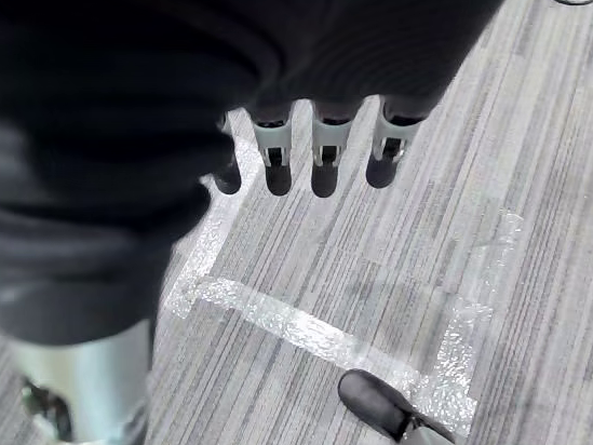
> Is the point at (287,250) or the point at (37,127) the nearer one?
point at (37,127)
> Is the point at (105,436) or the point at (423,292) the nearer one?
point at (105,436)
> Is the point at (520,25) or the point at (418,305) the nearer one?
point at (418,305)
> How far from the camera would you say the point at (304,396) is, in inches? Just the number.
22.3
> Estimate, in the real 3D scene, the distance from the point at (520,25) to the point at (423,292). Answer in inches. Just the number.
22.1
